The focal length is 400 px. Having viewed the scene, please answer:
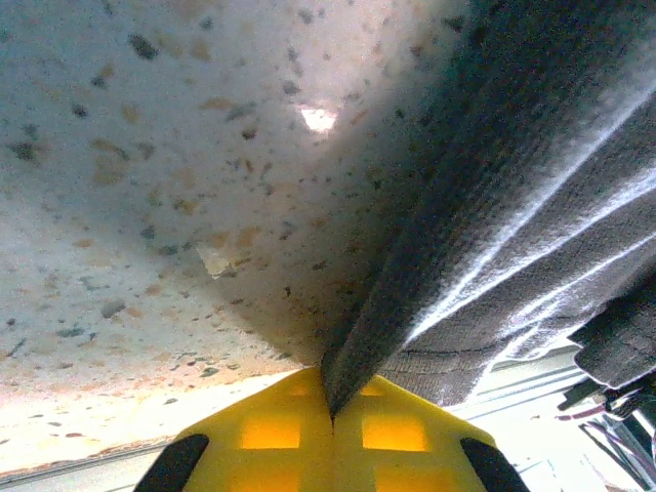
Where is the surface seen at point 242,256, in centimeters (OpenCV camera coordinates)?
(-1.3, 0.2, 6.1)

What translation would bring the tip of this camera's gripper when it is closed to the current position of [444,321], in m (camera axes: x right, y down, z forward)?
(0.028, -0.015, 0.008)

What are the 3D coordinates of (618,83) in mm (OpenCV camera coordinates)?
(32, -18, 43)

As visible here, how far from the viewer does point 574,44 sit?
43 millimetres

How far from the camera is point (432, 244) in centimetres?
6.1

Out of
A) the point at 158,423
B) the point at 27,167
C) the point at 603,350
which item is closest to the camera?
the point at 27,167

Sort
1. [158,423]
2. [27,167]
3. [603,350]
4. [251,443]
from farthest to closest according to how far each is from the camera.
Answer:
[603,350]
[158,423]
[251,443]
[27,167]

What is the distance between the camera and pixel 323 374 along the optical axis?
8.7 centimetres

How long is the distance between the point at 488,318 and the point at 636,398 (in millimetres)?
332

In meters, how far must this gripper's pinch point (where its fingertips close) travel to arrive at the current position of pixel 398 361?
0.024

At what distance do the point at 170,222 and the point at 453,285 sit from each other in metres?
0.043

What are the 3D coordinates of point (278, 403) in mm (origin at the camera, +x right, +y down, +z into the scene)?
(-9, 29, 74)

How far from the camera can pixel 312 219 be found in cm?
6.1

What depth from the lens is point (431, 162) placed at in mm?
60

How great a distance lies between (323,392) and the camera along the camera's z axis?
0.261 feet

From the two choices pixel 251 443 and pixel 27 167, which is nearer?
pixel 27 167

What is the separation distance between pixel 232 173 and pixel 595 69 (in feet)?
0.140

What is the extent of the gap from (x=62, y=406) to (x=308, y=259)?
2.16 inches

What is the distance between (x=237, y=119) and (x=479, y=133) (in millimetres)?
31

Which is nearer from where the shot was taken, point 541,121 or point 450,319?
point 541,121

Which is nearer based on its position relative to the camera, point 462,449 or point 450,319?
point 462,449

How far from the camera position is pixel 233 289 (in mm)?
67

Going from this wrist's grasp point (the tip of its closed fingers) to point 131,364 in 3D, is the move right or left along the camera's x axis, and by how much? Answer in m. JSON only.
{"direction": "left", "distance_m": 0.037}

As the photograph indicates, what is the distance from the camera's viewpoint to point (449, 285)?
63mm

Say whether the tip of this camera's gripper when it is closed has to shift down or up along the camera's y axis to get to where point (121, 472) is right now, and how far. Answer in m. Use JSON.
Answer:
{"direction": "down", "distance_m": 0.027}

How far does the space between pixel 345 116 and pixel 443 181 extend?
0.019 meters

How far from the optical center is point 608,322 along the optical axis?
0.549 feet
